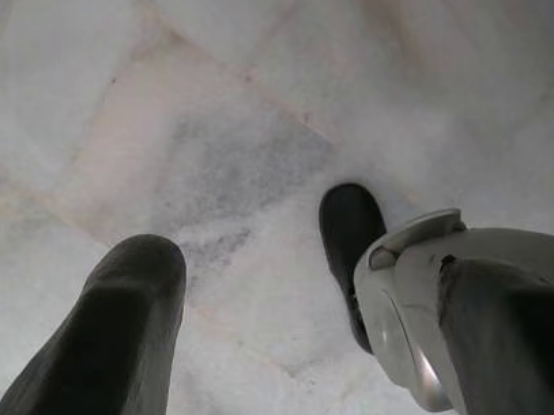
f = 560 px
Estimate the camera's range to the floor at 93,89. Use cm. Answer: I'd estimate 63 cm.
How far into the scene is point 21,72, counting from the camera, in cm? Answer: Maybe 63 cm.
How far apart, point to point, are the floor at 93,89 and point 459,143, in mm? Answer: Roughly 419 mm.
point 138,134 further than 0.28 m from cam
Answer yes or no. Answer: Yes
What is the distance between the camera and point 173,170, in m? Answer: Approximately 0.64 m.
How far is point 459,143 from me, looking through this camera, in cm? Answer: Close to 62 cm.
